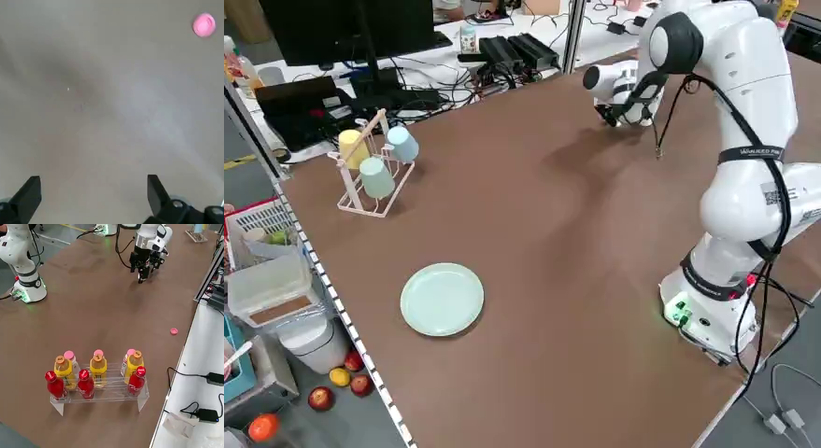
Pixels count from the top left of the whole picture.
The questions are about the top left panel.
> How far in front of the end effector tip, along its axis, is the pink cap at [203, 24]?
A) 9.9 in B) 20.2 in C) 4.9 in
A) 9.9 in
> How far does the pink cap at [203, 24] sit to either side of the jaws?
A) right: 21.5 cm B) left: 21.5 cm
A) right: 21.5 cm
